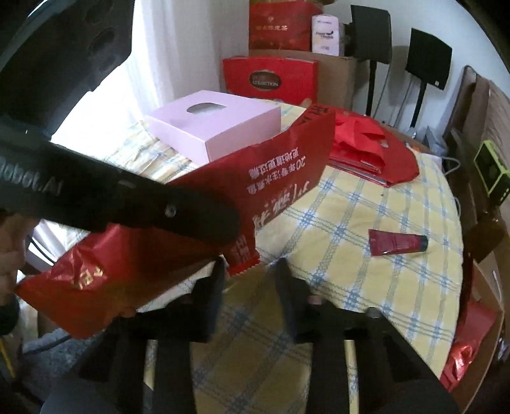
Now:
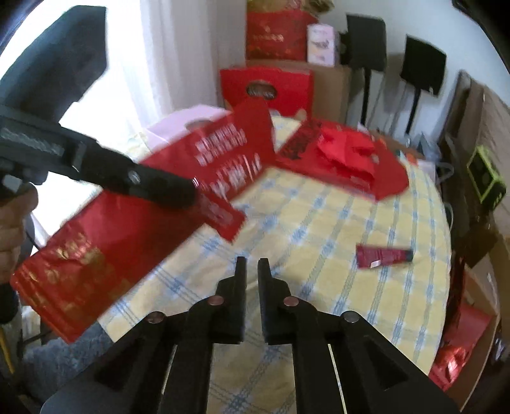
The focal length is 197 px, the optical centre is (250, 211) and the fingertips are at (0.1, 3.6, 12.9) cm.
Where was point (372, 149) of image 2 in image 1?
[381, 135]
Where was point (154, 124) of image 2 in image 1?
[155, 110]
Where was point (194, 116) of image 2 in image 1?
[197, 101]
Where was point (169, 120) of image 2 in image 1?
[171, 106]
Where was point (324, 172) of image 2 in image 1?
[332, 155]
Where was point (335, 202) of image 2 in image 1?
[344, 185]
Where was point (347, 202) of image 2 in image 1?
[357, 186]
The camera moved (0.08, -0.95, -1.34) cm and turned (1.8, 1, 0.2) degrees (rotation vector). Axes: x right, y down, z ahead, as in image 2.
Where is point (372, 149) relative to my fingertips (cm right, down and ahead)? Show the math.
In image 1: (381, 135)
Lens distortion: too large to triangulate
Depth by eye ~ 22.7 cm
Right of the camera ~ 17.2 cm
Down from the camera ~ -8.7 cm
Offset = (right, down, depth) - fingertips = (17.2, -8.7, 22.7) - (0.1, 3.6, 12.9) = (17.1, -12.3, 9.8) cm
Between the fingers? no
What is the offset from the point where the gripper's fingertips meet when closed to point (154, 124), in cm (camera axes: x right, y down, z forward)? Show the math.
In image 1: (155, 110)
Lens distortion: too large to triangulate
Depth by eye ~ 26.4 cm
Right of the camera ~ -15.2 cm
Down from the camera ~ -13.7 cm
Offset = (right, down, depth) - fingertips = (-15.2, -13.7, 26.4) - (0.1, 3.6, 12.9) = (-15.3, -17.3, 13.5) cm
Between the fingers? no
